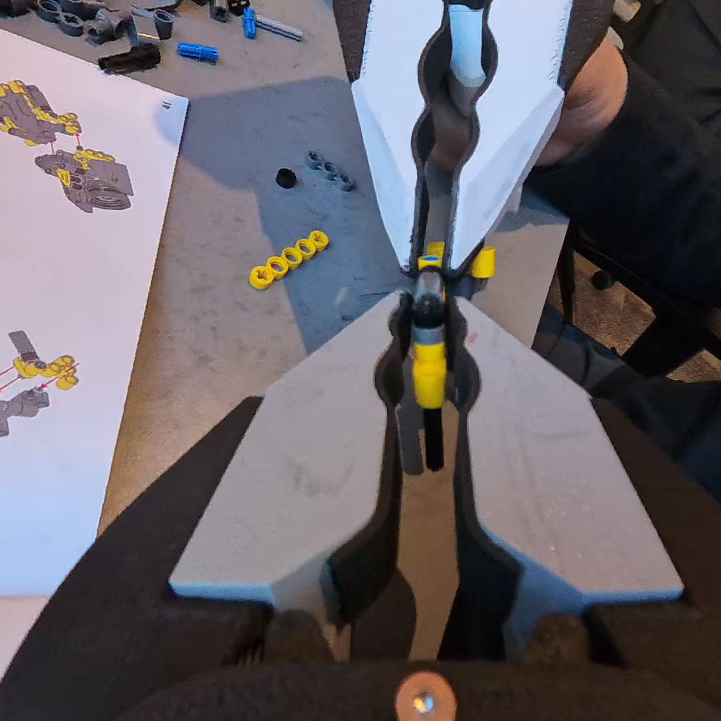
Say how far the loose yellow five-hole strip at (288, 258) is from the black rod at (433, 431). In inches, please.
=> approximately 3.7in
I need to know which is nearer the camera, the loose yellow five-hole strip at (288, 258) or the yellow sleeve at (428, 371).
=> the yellow sleeve
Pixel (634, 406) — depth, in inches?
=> approximately 11.1in
